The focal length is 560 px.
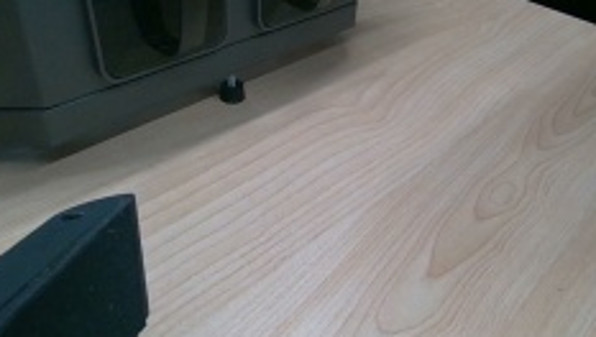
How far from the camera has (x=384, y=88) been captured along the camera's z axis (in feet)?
1.311

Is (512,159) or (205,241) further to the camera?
(512,159)

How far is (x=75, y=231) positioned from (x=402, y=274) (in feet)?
0.617

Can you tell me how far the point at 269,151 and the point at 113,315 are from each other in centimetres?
23.7

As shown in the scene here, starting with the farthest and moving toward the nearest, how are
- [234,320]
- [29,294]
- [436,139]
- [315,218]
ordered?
[436,139]
[315,218]
[234,320]
[29,294]

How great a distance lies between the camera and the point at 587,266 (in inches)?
10.20

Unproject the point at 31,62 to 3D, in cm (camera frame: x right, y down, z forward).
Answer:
(-11.8, -4.7, 25.8)

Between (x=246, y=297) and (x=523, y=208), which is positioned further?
(x=523, y=208)

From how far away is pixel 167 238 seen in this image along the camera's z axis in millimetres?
256

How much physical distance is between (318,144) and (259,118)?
4.3 centimetres

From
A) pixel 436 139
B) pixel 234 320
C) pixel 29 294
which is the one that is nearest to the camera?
pixel 29 294

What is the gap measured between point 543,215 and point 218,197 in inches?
6.77

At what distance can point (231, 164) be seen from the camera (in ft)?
1.007

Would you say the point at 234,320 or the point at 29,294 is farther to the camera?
the point at 234,320

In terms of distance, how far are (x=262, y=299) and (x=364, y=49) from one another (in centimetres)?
28.1

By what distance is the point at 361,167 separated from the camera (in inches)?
12.35

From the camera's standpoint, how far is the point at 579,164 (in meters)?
0.337

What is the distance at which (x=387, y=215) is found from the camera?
0.280 metres

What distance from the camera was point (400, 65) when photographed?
436 millimetres

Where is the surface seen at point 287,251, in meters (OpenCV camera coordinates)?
(-0.004, 0.038, 0.254)

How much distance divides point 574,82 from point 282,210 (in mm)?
301

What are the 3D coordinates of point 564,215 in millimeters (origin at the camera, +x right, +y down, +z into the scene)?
(145, 26, 291)

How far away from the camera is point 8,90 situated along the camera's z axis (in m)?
0.267
